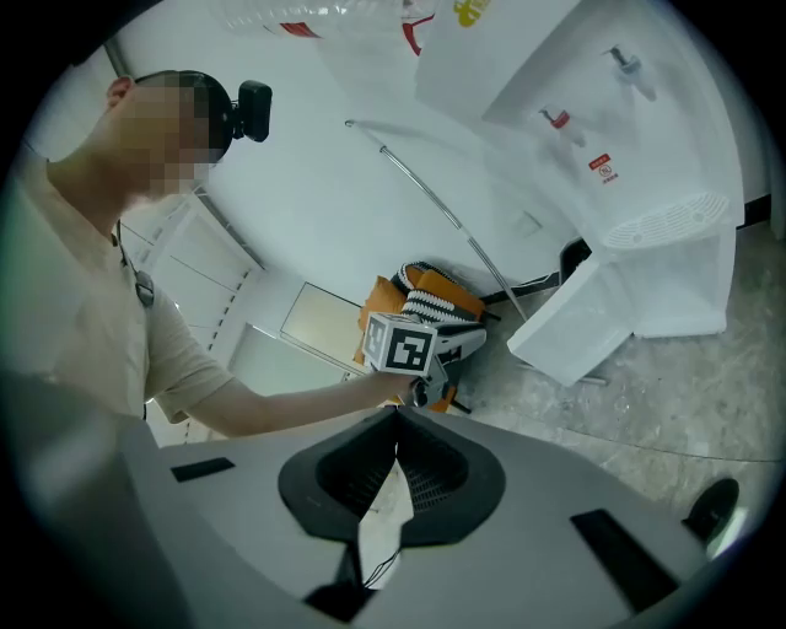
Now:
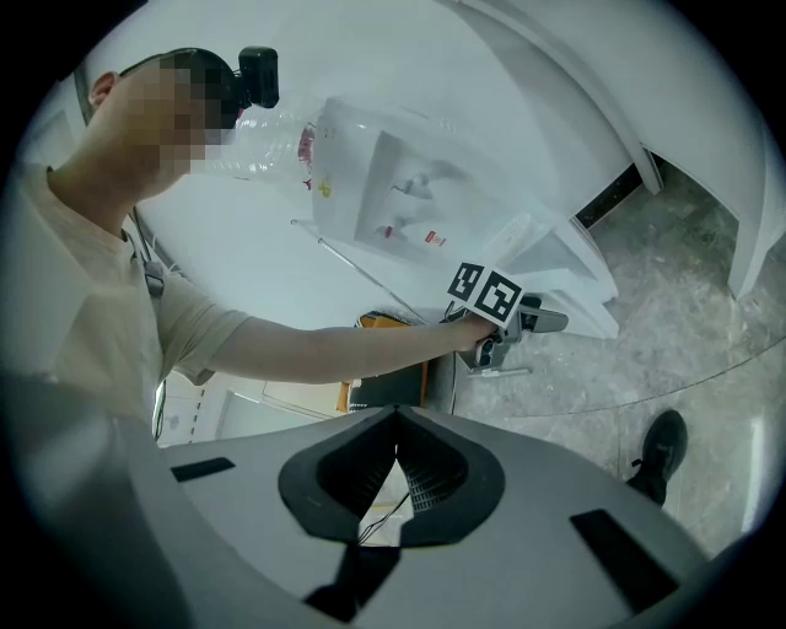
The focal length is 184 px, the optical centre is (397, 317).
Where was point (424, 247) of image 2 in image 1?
[582, 173]
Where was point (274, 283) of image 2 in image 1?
[309, 210]
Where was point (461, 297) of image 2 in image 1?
moved
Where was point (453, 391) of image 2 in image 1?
[496, 376]
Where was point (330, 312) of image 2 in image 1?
[369, 255]
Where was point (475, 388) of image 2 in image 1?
[527, 383]
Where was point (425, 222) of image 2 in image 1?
[604, 137]
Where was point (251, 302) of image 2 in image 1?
[280, 233]
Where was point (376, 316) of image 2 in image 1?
[425, 269]
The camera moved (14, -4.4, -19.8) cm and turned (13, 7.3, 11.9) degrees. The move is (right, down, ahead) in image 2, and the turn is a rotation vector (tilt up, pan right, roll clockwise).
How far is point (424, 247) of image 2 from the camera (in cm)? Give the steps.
Match in image 1: (582, 173)
Lens distortion: too large to triangulate
Estimated depth ≈ 44.0 cm
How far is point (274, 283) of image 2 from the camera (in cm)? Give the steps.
Match in image 1: (309, 210)
Lens distortion: too large to triangulate
Estimated depth ≈ 124.9 cm
